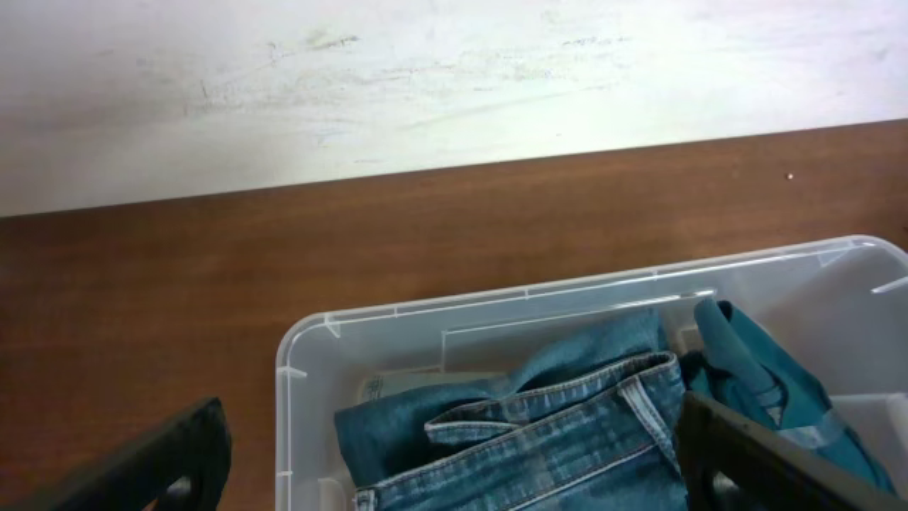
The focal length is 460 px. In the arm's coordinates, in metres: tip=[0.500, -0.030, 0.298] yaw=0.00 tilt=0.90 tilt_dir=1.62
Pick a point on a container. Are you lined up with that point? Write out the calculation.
Container: at (820, 290)
Going straight down, the gripper lands at: (470, 453)
Gap right in the image ≈ 0.245 m
Gap up in the image ≈ 0.107 m
Image right, in the arm's axes = (cos(yaw), sin(yaw)) = (cos(0.00), sin(0.00)) = (1.000, 0.000)
Image up, in the arm's axes = (-sin(yaw), cos(yaw)) = (0.000, 1.000)
Move = gap right · image right + gap up · image up = 0.245 · (1.000, 0.000) + 0.107 · (0.000, 1.000) = (0.245, 0.107) m
Target = tip + move = (0.500, -0.030) + (0.245, 0.107) = (0.745, 0.077) m
Length of the move = √(0.245² + 0.107²) = 0.267 m
Lined up (within 0.02 m)? 0.267 ≥ 0.02, so no
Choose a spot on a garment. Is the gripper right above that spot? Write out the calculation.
Garment: at (745, 374)
Going straight down, the gripper lands at: (470, 453)
Gap right in the image ≈ 0.158 m
Gap up in the image ≈ 0.042 m
Image right, in the arm's axes = (cos(yaw), sin(yaw)) = (cos(0.00), sin(0.00)) = (1.000, 0.000)
Image up, in the arm's axes = (-sin(yaw), cos(yaw)) = (0.000, 1.000)
Move = gap right · image right + gap up · image up = 0.158 · (1.000, 0.000) + 0.042 · (0.000, 1.000) = (0.158, 0.042) m
Target = tip + move = (0.500, -0.030) + (0.158, 0.042) = (0.658, 0.012) m
Length of the move = √(0.158² + 0.042²) = 0.163 m
Lined up (within 0.02 m)? 0.163 ≥ 0.02, so no
